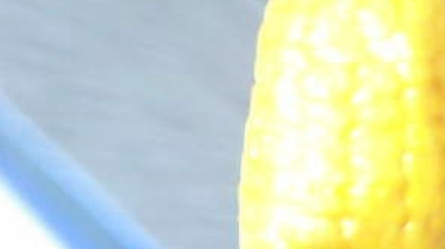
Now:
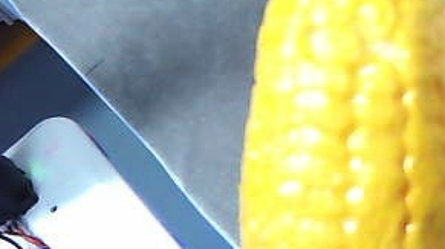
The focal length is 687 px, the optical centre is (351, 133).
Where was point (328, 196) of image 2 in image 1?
moved
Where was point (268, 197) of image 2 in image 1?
moved
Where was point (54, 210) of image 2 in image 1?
out of view
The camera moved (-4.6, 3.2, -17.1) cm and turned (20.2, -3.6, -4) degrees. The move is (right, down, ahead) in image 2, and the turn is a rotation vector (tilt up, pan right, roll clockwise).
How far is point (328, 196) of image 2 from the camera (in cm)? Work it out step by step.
Match in image 1: it moved, so can't triangulate
Depth by eye: about 9.7 cm
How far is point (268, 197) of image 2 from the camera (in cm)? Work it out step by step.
Match in image 1: it moved, so can't triangulate
Depth by eye: about 10.0 cm
